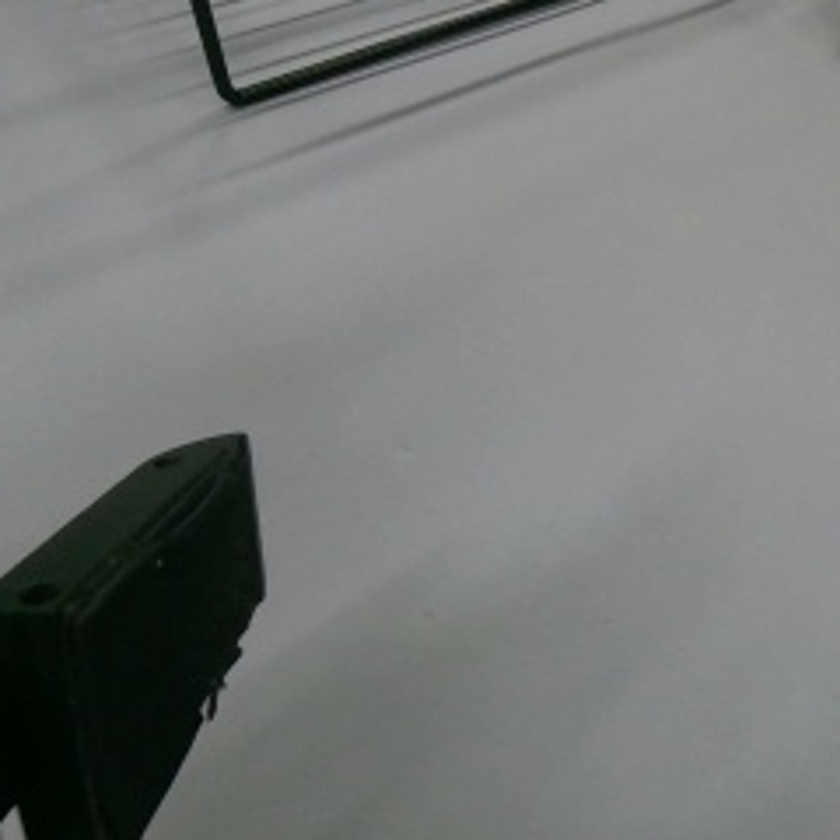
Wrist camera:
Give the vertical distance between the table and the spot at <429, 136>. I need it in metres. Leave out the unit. 0.000
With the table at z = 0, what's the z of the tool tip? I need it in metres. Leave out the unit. 0.032
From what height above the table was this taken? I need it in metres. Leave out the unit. 0.129
